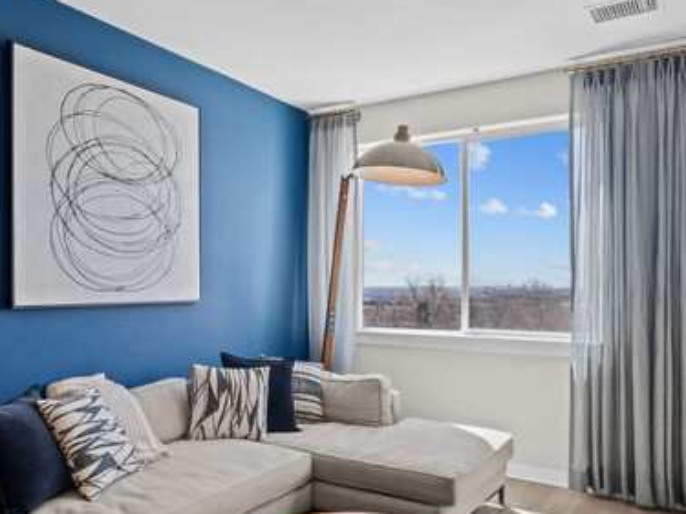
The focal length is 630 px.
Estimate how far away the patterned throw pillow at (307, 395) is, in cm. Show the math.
Endpoints: (306, 361), (307, 422)
Physical size ≈ 36.4 cm
Size in the image = √((307 - 306)² + (422 - 361)²) = 61 px
Depth = focal length × physical size / size in the image = 630 × 36.4 / 61 = 375.9 cm
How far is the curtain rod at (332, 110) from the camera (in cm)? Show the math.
Endpoints: (307, 113), (356, 107)
Physical size ≈ 36.5 cm
Size in the image = √((356 - 307)² + (113 - 107)²) = 49 px
Depth = focal length × physical size / size in the image = 630 × 36.5 / 49 = 469.3 cm
